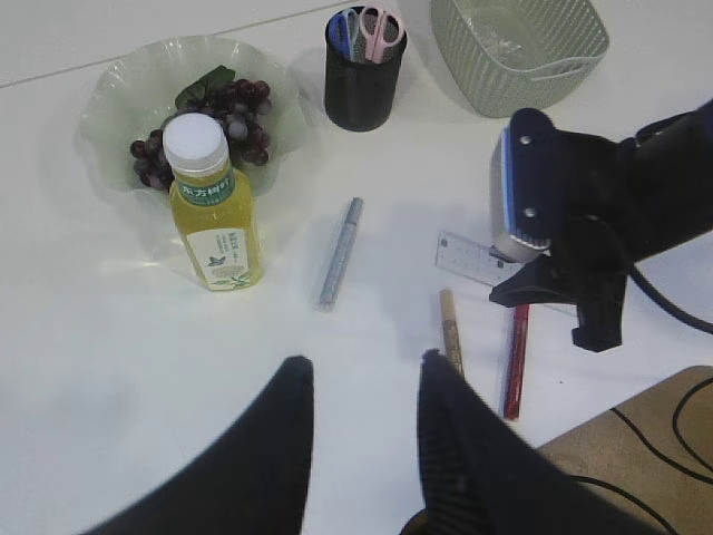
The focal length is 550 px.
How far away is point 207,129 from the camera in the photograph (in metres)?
0.364

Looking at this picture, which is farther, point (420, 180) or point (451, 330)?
point (420, 180)

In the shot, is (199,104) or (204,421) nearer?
(204,421)

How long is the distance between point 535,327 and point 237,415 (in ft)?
0.964

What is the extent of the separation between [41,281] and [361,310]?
0.300 m

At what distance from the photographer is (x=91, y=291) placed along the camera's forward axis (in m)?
0.516

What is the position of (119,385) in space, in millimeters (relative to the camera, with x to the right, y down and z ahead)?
(-207, 118, 482)

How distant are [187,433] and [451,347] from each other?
9.69 inches

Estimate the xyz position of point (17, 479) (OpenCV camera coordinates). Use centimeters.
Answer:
(-27.3, 18.5, 44.3)

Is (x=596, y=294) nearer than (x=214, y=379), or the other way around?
(x=596, y=294)

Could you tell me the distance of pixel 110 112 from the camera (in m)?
0.548

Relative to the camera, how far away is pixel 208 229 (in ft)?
1.361

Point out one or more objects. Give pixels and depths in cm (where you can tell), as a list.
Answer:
- clear sheet (496, 29)
- table (100, 333): 50.0 cm

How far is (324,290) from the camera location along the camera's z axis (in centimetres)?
53.1

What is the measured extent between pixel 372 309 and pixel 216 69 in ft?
1.011

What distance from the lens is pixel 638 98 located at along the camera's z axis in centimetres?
68.8

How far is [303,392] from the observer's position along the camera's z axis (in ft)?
0.331

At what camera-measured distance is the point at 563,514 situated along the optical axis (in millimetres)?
65
